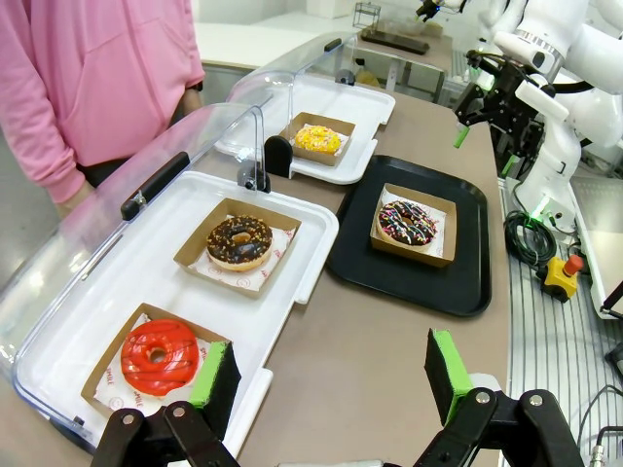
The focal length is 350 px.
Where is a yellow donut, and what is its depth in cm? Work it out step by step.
Pixel: (312, 138)
Opposite edges: (296, 136), (340, 142)
Span in pixels = √((340 - 296)² + (142 - 136)²) = 44 px
True span ≈ 8.8 cm
Depth = focal length · true span / span in pixels = 350 · 8.8 / 44 = 70.0 cm
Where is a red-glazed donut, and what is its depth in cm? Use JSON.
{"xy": [167, 340], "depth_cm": 36.0}
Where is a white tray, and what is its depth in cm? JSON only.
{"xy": [61, 350], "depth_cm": 36.2}
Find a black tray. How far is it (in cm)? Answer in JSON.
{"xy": [455, 289], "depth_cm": 50.0}
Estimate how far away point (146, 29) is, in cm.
52.6
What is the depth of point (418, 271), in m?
0.518
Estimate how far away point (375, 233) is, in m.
0.540
